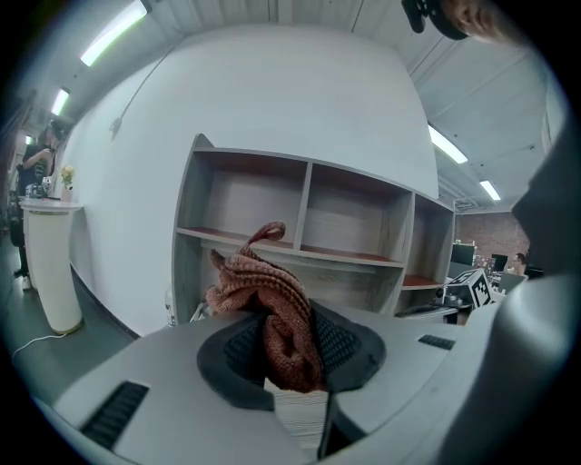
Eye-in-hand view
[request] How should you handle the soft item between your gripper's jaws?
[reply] Grip it firmly so it doesn't slip
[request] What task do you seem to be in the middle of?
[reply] Picking up or moving a cloth
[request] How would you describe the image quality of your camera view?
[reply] Wide fisheye distortion with dark corners
[request] Work out how far the reddish-brown knitted cloth at 269,300 is from the camera's viewpoint.
[reply] 3.7 in
[request] Is point 307,192 or point 207,266 the nearer one?
[reply] point 307,192
[request] Report the depth value at point 224,287.
[reply] 3.8 in
[request] how about point 231,210, is it farther than 20 in from the camera
Answer yes or no.
[reply] no
